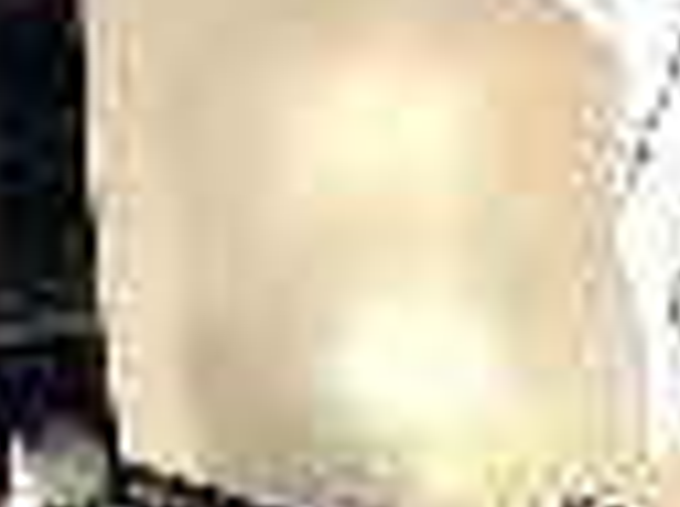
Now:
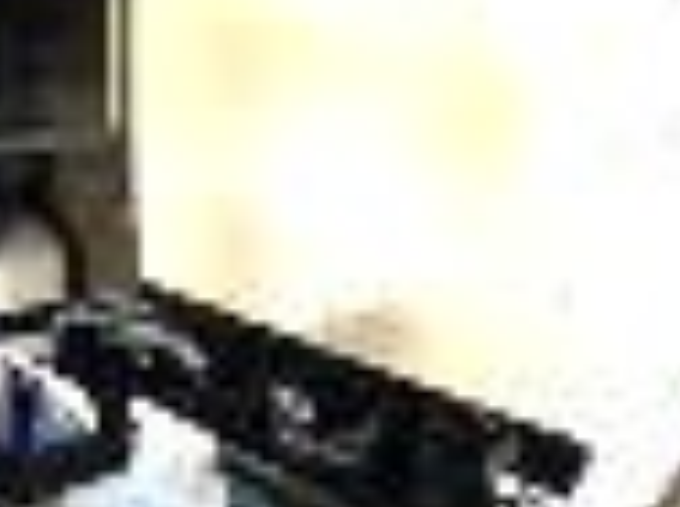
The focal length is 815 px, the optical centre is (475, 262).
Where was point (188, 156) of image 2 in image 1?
[157, 291]
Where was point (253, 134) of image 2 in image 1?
[227, 245]
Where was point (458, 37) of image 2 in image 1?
[481, 34]
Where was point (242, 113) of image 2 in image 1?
[213, 219]
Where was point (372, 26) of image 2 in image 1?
[360, 56]
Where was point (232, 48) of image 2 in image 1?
[194, 138]
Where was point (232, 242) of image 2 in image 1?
[215, 398]
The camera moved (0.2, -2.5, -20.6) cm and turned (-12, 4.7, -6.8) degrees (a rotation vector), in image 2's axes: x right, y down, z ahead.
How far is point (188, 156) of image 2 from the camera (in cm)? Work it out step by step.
Same point in image 1: (157, 291)
Lens distortion: too large to triangulate
Estimated depth ≈ 73.5 cm
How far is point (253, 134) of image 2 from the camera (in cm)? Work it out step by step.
Same point in image 1: (227, 245)
Lens distortion: small
Without the rotation = (227, 245) rotated by (12, -4.7, 6.8) degrees = (157, 32)
Disparity in y = 32 - 134 = -102 px
Pixels from centre = 32 - 262 = -230 px
Depth = (focal length × move down - pixels from centre × move ahead) / disparity = (815 × (-2.5) - (-230) × (-20.6)) / (-102) = (-2037.5 - 4738) / (-102) = -6775.5 / (-102) = 66.4 cm
